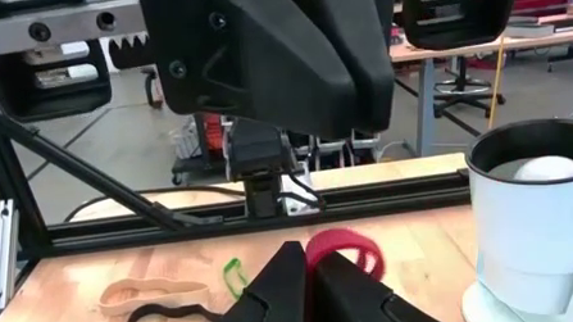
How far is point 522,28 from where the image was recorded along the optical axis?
2213mm

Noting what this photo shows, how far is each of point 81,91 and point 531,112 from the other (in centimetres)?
347.6

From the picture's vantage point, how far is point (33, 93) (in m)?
0.141

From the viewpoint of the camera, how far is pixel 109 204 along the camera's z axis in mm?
732

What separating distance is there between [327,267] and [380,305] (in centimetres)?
1.9

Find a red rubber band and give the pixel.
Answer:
(344,252)

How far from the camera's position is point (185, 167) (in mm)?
2718

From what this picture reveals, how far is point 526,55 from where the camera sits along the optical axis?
4.447m

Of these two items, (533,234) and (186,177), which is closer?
(533,234)

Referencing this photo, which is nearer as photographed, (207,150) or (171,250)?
(171,250)

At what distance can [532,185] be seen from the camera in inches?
12.33

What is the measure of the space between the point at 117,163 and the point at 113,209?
2.614m

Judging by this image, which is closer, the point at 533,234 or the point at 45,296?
the point at 533,234

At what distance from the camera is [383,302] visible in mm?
70

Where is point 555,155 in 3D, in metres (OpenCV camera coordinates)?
(0.237, -0.004, 0.378)

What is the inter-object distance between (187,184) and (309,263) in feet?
8.639

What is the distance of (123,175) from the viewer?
2895mm

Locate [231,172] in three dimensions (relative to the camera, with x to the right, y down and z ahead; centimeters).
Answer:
(-8.0, 1.7, 58.8)
